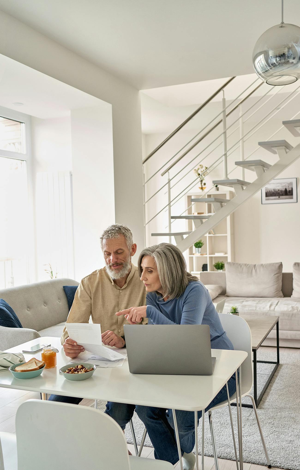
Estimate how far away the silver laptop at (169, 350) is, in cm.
153.0
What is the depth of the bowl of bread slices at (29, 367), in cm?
161.8
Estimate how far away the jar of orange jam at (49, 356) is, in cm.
173.1
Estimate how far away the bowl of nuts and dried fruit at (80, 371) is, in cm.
158.2
